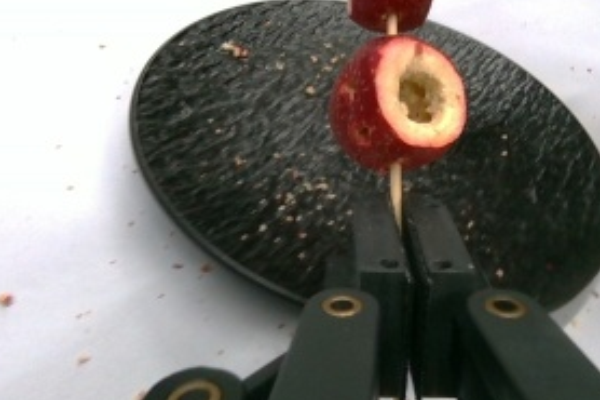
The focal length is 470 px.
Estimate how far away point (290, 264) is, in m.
0.148
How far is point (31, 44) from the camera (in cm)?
22.4
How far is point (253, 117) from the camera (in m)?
0.205
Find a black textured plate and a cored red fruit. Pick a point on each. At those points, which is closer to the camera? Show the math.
Black textured plate: at (253, 178), depth ≈ 17.8 cm
Cored red fruit: at (396, 107), depth ≈ 8.9 cm
Compare the depths: 8.9 < 17.8
Closer: cored red fruit
